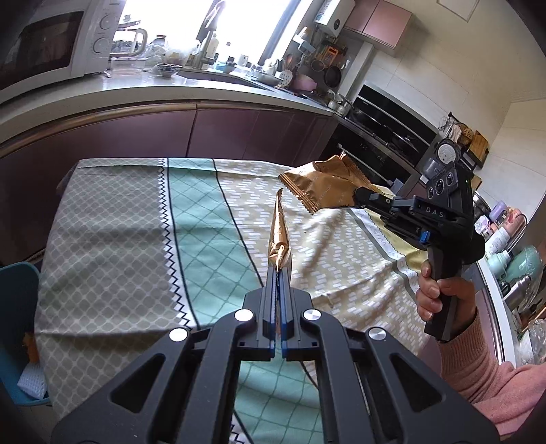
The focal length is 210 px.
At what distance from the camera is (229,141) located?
0.787 m

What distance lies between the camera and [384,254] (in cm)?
38.2

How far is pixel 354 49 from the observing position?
5.133 feet

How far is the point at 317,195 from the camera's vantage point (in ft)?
0.736

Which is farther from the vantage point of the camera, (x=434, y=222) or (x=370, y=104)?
(x=370, y=104)

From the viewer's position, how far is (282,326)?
76 mm

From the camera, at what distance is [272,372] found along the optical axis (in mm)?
153

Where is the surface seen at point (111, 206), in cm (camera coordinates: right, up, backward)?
(-20.2, 1.8, -20.0)

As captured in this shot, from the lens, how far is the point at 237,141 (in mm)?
830

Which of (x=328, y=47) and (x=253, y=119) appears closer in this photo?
(x=253, y=119)

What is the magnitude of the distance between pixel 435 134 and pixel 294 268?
7.167ft

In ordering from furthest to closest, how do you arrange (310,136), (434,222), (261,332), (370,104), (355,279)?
(370,104) > (310,136) > (355,279) > (434,222) > (261,332)

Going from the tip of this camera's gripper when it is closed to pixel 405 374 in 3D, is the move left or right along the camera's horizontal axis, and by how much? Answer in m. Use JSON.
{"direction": "right", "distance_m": 0.045}

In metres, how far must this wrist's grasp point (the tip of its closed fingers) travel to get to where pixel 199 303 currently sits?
0.095

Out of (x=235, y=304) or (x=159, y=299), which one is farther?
(x=235, y=304)

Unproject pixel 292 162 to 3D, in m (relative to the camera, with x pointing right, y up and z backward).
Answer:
(0.125, 0.445, -1.560)

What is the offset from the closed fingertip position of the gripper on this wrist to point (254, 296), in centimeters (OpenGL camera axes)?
(-1.0, -0.2, 3.5)

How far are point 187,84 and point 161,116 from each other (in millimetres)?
129

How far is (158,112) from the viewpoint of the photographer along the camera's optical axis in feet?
1.434

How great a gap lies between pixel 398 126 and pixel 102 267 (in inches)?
88.22

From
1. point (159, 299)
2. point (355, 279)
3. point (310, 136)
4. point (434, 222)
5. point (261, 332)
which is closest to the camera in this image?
point (261, 332)

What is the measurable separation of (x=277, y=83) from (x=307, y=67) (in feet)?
2.336

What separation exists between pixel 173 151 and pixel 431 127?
2187mm

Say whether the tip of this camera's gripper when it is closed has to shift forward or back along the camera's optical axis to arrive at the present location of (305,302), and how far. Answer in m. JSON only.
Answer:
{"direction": "back", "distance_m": 0.039}

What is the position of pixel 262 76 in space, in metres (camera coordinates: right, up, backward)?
(-0.089, 0.992, -1.206)

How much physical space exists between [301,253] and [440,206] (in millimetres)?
188

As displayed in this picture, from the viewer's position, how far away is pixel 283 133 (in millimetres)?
1129
